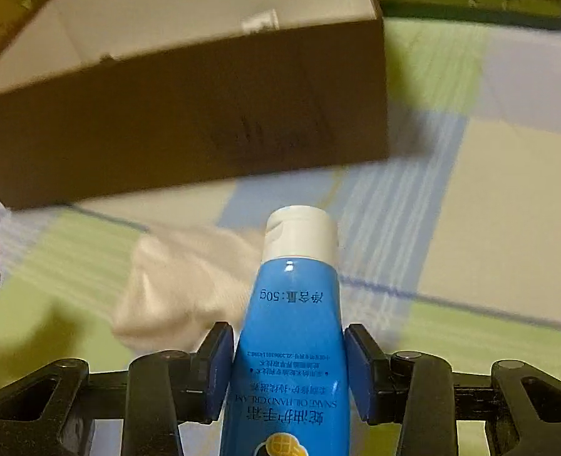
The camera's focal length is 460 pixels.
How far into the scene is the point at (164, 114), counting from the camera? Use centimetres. 30.7 centimetres
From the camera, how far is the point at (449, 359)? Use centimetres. 23.7 centimetres
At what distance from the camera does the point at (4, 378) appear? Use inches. 10.8 inches
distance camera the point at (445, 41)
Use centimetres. 43.7 centimetres
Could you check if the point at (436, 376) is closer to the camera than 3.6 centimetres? No
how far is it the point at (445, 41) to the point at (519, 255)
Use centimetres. 27.1 centimetres
